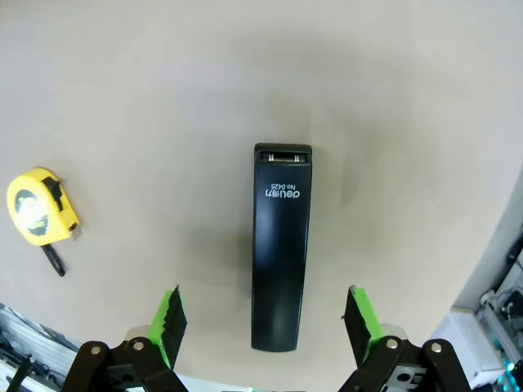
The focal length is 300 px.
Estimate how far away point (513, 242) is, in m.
1.226
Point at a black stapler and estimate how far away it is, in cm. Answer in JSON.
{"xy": [282, 253], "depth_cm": 14.6}
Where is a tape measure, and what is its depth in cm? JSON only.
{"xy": [37, 208], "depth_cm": 17.1}
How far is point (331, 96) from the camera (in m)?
0.155
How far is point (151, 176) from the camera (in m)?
0.180
